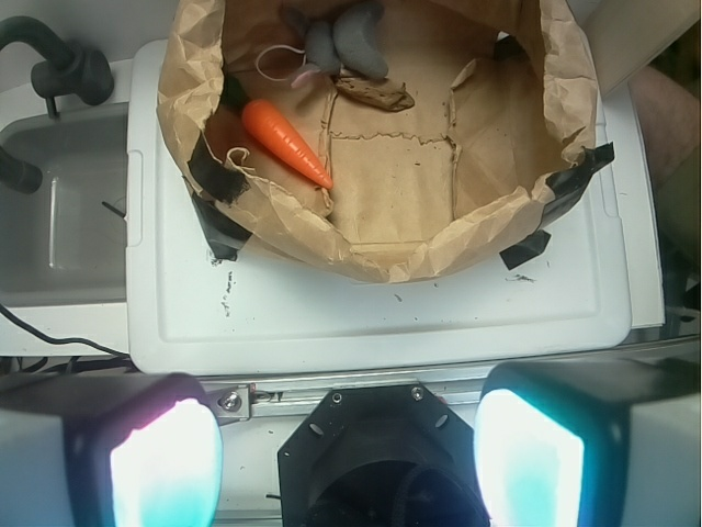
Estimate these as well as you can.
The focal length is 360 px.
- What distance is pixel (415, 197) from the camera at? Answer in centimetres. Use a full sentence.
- From the lens, pixel (415, 197) is about 30.7 cm away.
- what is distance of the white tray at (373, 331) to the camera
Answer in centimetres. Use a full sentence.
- In this image, the depth of the white tray at (373, 331) is roughly 29.4 cm.
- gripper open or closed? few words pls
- Open, jaws wide apart
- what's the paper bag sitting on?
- It's on a white plastic surface that looks like a bin lid, next to a grey sink.
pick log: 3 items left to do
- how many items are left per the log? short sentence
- There are 3 items left to do.
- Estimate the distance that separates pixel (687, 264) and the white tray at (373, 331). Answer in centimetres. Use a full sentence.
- The vector from pixel (687, 264) to the white tray at (373, 331) has a length of 29.9 cm.
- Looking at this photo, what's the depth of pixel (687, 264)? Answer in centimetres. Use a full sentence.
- The distance between the camera and pixel (687, 264) comes out to 30.1 cm.
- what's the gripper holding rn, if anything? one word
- Nothing
